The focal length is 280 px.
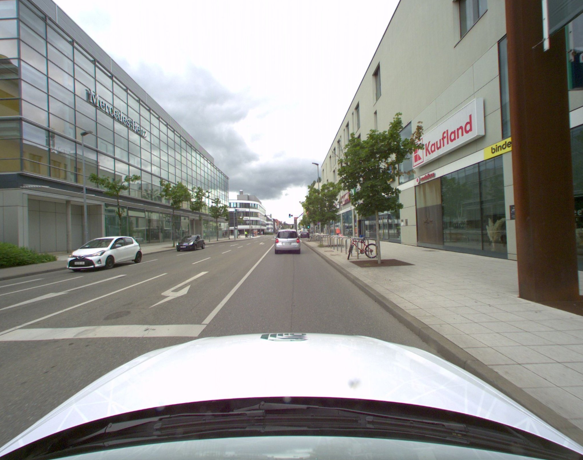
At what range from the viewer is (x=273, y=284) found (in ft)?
26.0

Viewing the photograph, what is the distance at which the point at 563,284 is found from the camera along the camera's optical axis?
6373 millimetres

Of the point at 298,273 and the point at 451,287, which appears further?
the point at 298,273

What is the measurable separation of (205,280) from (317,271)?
4108 millimetres

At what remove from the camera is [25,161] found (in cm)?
1679

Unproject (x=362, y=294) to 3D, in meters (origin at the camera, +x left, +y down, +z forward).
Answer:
(-1.68, 1.52, 6.71)

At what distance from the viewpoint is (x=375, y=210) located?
11.1 metres

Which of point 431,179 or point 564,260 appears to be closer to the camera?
point 564,260

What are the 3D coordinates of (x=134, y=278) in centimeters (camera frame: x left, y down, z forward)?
(563, 172, 978)

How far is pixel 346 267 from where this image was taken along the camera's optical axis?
34.3 feet

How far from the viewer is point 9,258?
44.6ft

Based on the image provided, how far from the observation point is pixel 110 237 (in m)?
13.7

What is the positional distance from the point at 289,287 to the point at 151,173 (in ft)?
102

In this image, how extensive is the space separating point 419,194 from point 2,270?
2307cm

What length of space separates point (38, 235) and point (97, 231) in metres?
4.49

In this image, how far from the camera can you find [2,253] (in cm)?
1335

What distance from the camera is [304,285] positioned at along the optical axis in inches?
303

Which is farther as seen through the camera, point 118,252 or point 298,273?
point 118,252

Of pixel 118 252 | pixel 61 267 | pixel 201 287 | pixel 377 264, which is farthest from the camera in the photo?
pixel 61 267

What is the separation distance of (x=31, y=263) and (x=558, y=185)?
21.7 meters

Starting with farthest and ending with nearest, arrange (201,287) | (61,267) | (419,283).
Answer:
(61,267) > (201,287) > (419,283)

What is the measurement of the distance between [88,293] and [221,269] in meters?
4.51

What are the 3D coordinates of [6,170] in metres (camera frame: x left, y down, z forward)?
(20.07, -4.13, 18.73)
